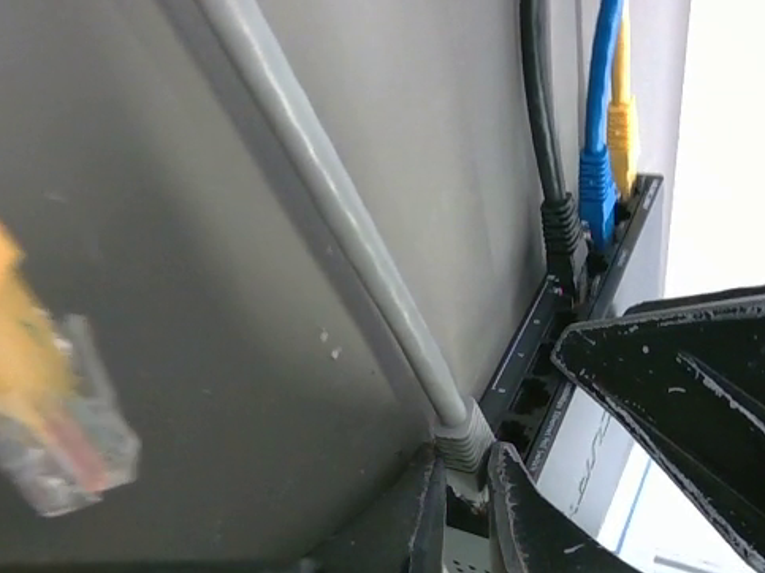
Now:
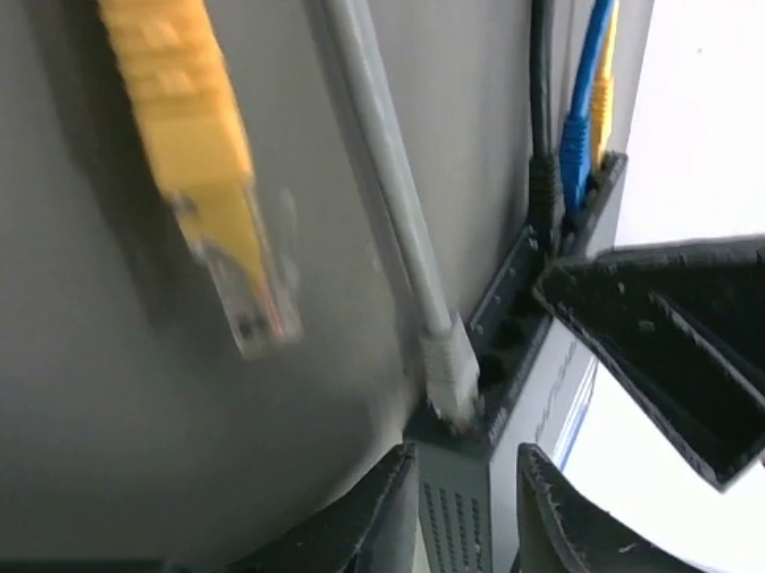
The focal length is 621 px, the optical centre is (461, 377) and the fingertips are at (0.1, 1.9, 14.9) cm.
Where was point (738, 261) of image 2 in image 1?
out of view
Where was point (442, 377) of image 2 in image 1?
[461, 467]
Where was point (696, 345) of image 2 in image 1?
[733, 414]
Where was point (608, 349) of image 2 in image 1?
[637, 418]
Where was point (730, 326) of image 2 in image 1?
out of view
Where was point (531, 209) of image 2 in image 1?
[550, 258]
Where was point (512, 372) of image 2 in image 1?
[535, 441]
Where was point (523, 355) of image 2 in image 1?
[547, 420]
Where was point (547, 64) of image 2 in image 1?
[547, 106]
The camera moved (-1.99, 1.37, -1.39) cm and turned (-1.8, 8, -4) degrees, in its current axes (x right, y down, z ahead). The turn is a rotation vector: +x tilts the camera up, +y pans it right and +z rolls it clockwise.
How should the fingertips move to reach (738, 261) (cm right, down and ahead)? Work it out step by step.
Same point in image 1: out of view, so can't triangulate
Estimated depth ~ 15.9 cm
Right of the camera = (x - centre x) * depth / focal length = (738 - 461) * 15.9 / 621 = 7.1 cm
Down from the camera = (y - centre y) * depth / focal length = (261 - 377) * 15.9 / 621 = -3.0 cm
From the fingertips = (right, down, depth) - fingertips = (7.1, -3.0, 15.9) - (0.1, 1.9, 14.9) = (7.0, -4.9, 1.0) cm
Between the fingers? no
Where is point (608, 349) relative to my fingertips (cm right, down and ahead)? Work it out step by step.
Same point in image 1: (637, 418)
Lens distortion: small
With the camera's turn undone = (637, 418) rotated by (1.8, -8, 4) degrees = (544, 406)
Disparity in x = 544 - 608 = -64 px
Pixels from centre = 544 - 461 = 83 px
Depth = (focal length * move right - pixels from centre * move ahead) / disparity = (621 * (-1.99) - 83 * (-1.39)) / (-64) = (-1235.79 - (-115.37)) / (-64) = -1120.42 / (-64) = 17.5 cm
Right of the camera = (x - centre x) * depth / focal length = (608 - 461) * 17.5 / 621 = 4.1 cm
Down from the camera = (y - centre y) * depth / focal length = (349 - 377) * 17.5 / 621 = -0.8 cm
From the fingertips = (right, down, depth) - fingertips = (4.1, -0.8, 17.5) - (0.1, 1.9, 14.9) = (4.0, -2.7, 2.6) cm
Between the fingers? no
